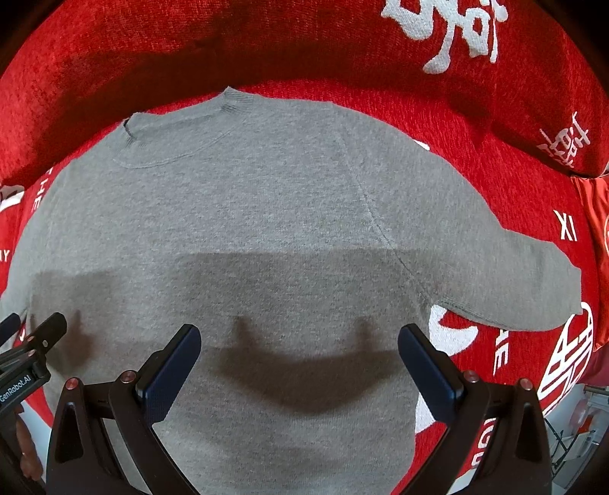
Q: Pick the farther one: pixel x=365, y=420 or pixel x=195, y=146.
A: pixel x=195, y=146
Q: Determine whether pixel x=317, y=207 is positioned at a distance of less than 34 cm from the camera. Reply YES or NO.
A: YES
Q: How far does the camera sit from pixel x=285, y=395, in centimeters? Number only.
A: 13.9
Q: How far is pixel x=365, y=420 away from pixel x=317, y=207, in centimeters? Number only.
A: 16.1
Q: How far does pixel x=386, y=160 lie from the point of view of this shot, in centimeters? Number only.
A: 18.0
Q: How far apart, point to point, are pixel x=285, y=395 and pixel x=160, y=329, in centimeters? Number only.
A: 10.0
